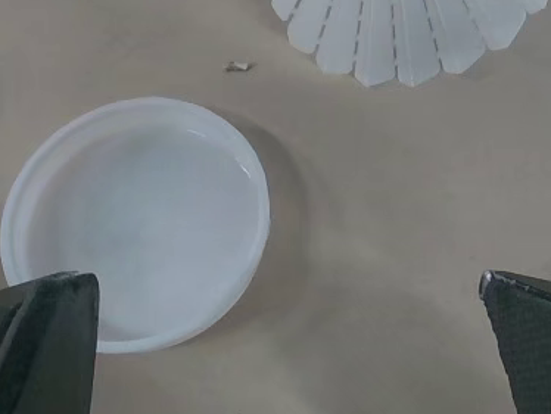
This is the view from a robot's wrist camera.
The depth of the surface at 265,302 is 13.2 centimetres.
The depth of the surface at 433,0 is 15.1 centimetres.
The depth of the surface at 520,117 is 14.4 centimetres.
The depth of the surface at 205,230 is 13.5 centimetres.
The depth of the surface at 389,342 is 12.6 centimetres.
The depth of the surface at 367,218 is 13.9 centimetres.
